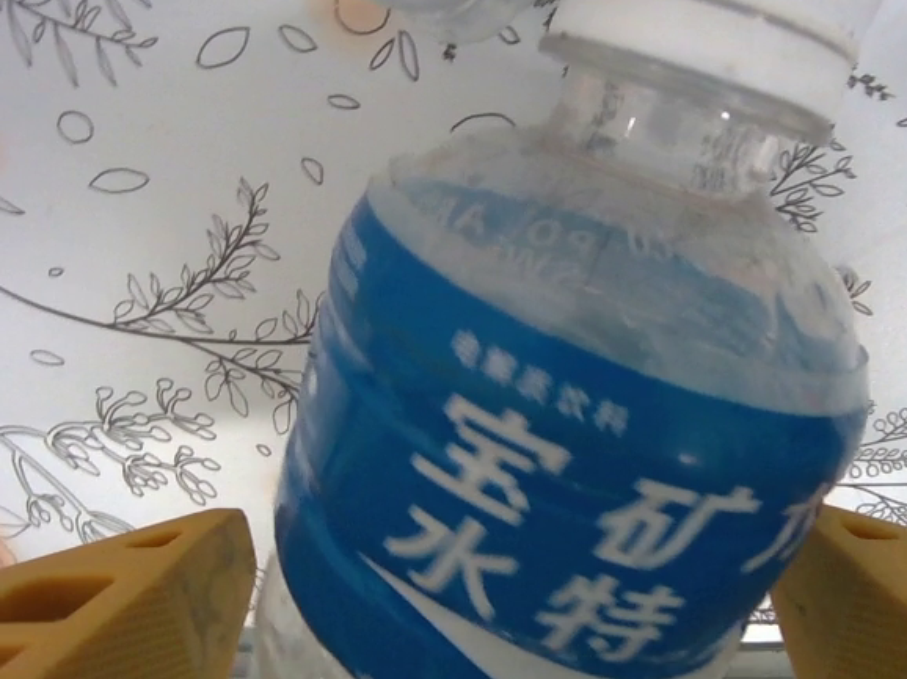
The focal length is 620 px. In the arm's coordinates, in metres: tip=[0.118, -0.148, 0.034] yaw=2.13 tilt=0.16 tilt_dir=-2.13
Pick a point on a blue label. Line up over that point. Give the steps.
Blue label: pixel (510, 505)
Where the gripper would land: (518, 437)
Error right in the image ≈ 0.003 m
Error up in the image ≈ 0.025 m, ignoring height (the point only appears below the landing spot because of the viewpoint)
Image right, in the arm's axes = (cos(yaw), sin(yaw)) = (cos(2.13), sin(2.13)) = (-0.531, 0.848)
Image up, in the arm's axes = (-sin(yaw), cos(yaw)) = (-0.848, -0.531)
Move = error right * image right + error up * image up = 0.003 * (-0.531, 0.848) + 0.025 * (-0.848, -0.531) = (-0.023, -0.011) m
Target = tip + move = (0.118, -0.148) + (-0.023, -0.011) = (0.095, -0.159) m
Distance to move = sqrt((-0.023)^2 + (-0.011)^2) = 0.025 m
Lined up before moving (within 0.02 m)? 0.025 >= 0.02, so no
